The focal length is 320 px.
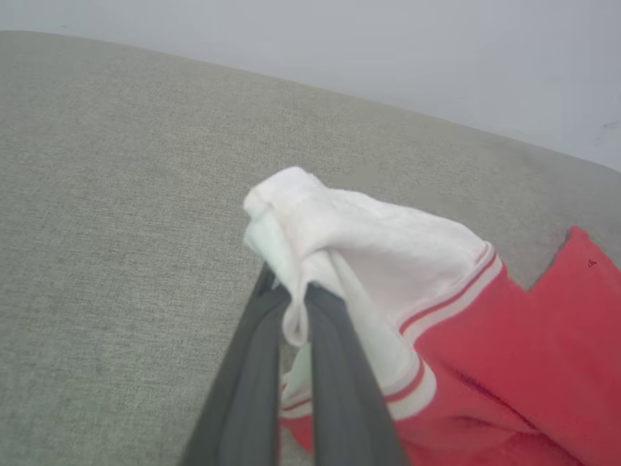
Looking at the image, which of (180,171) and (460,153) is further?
(460,153)

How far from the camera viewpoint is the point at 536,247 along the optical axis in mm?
298

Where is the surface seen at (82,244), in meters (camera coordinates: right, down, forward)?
(-0.142, 0.007, 0.193)

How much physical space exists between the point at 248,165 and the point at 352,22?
0.407 meters

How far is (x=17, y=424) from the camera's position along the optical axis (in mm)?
142

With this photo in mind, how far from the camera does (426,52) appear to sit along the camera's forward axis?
55.4cm

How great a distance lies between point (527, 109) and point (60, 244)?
2.620ft

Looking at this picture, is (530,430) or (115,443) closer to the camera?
(115,443)

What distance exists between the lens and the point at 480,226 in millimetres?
297

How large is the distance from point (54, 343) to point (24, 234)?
0.076 meters

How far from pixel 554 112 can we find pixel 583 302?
582 mm

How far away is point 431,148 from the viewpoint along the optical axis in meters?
0.373

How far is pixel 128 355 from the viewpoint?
16.7 cm

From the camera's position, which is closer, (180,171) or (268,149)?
(180,171)

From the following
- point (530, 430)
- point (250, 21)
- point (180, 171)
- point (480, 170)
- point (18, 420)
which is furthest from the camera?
point (250, 21)

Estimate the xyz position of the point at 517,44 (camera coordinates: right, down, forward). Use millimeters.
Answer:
(375, -341, 544)

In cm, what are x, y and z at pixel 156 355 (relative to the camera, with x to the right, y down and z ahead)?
(-8.3, 6.6, 17.0)

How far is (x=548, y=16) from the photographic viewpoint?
0.509 m

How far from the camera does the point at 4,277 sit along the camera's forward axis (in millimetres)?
172

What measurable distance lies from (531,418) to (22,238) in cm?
32.1

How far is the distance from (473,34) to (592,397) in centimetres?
57.5

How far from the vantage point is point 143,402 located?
0.159 meters

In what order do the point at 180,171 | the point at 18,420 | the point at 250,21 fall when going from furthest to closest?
1. the point at 250,21
2. the point at 180,171
3. the point at 18,420
